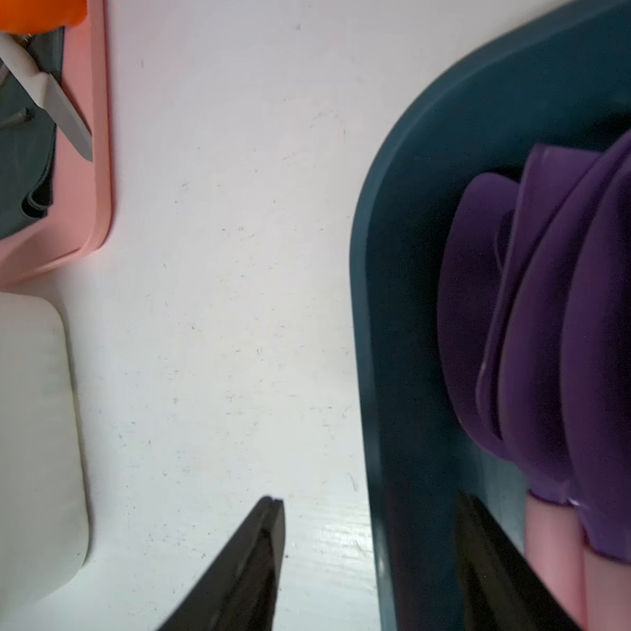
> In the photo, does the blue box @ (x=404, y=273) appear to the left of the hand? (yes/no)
No
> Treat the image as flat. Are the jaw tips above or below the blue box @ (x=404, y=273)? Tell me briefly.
In the image, the jaw tips are below the blue box @ (x=404, y=273).
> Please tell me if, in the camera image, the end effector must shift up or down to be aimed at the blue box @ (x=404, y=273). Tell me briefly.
Direction: up.
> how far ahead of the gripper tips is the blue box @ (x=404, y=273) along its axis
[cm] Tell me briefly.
Approximately 5.3cm.
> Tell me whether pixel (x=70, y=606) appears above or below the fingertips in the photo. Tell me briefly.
In the photo, pixel (x=70, y=606) is below the fingertips.
